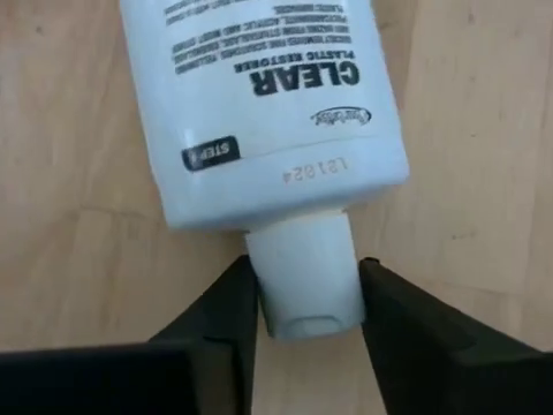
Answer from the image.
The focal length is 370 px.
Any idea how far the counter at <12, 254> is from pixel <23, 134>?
3.7 cm.

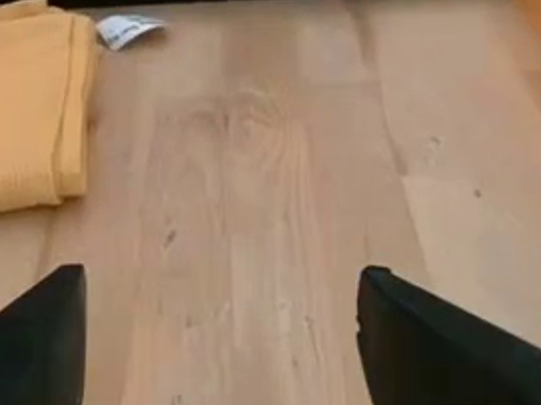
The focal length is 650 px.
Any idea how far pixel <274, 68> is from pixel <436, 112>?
10.9 cm.

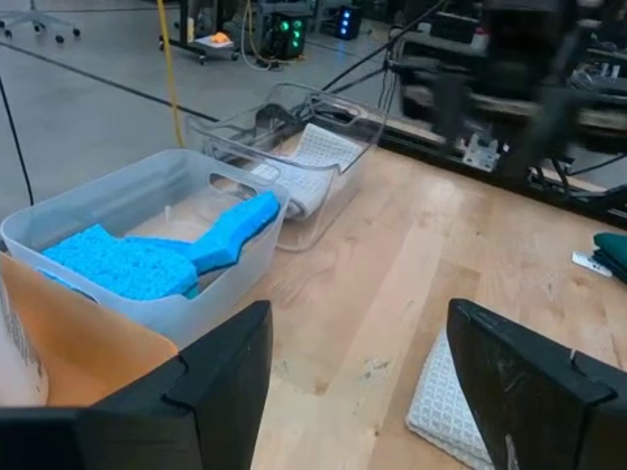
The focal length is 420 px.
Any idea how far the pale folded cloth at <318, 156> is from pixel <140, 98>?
309.3 cm.

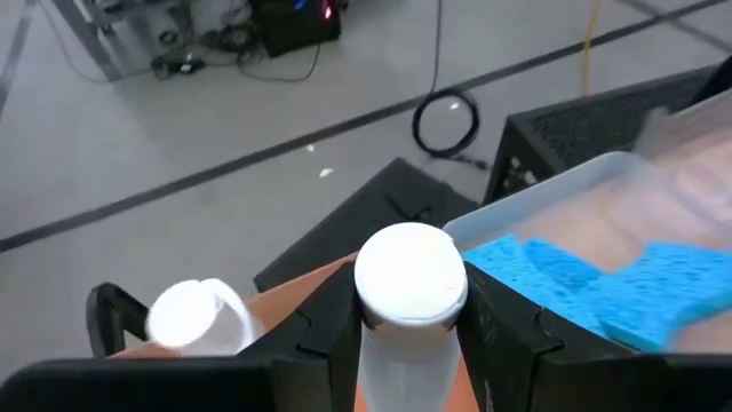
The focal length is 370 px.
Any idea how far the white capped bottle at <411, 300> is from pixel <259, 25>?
232.2 cm.

